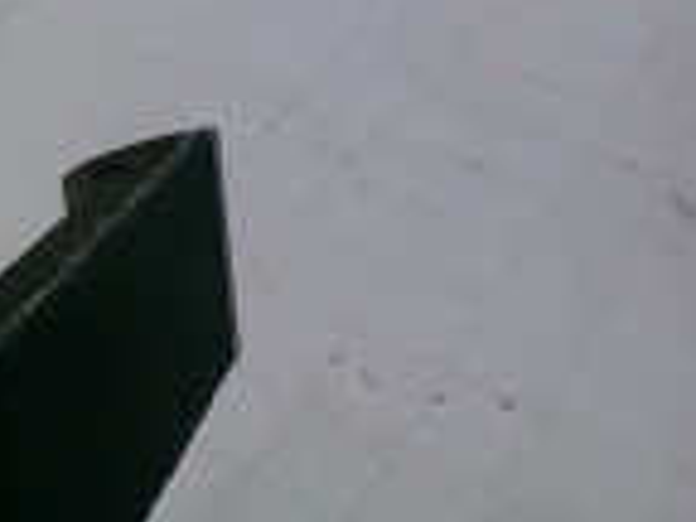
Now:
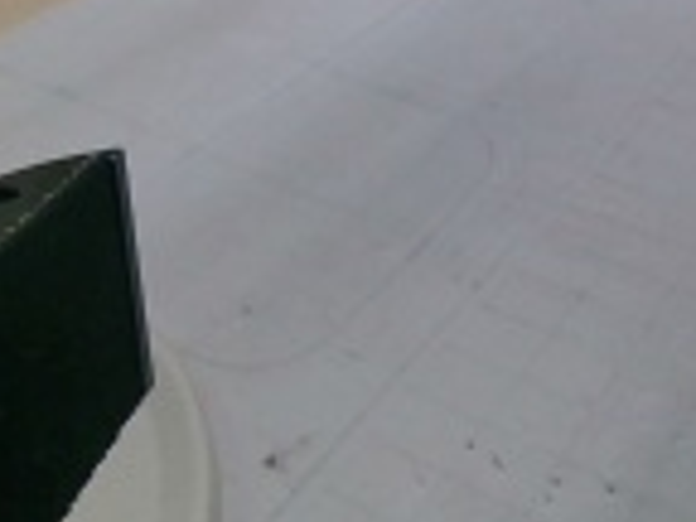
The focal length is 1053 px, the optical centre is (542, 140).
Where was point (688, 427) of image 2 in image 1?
[601, 322]
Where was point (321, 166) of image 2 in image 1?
[166, 22]
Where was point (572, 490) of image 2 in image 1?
[459, 408]
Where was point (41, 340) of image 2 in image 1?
on the gripper
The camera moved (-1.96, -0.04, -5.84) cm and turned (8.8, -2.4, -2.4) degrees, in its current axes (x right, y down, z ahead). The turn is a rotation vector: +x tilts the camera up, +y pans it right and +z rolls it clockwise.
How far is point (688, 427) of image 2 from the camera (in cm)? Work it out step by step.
Match in image 1: (601, 322)
Lens distortion: small
Corrected for the turn = (601, 322) rotated by (-8.8, 2.4, 2.4) degrees = (637, 499)
Disparity in y = 499 - 427 = 72 px
Pixels from centre = 499 - 140 = 359 px
Depth = (focal length × move down - pixels from centre × move ahead) / disparity = (1053 × (-0.04) - 359 × (-5.84)) / 72 = (-42.12 - (-2096.56)) / 72 = 2054.44 / 72 = 28.5 cm
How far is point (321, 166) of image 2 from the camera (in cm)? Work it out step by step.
Match in image 1: (166, 22)
Lens distortion: small
Corrected for the turn = (166, 22) rotated by (-8.8, 2.4, 2.4) degrees = (219, 170)
Disparity in x = 219 - 321 = -102 px
Pixels from centre = 219 - 542 = -323 px
Depth = (focal length × move right - pixels from centre × move ahead) / disparity = (1053 × (-1.96) - (-323) × (-5.84)) / (-102) = (-2063.88 - 1886.32) / (-102) = -3950.2 / (-102) = 38.7 cm
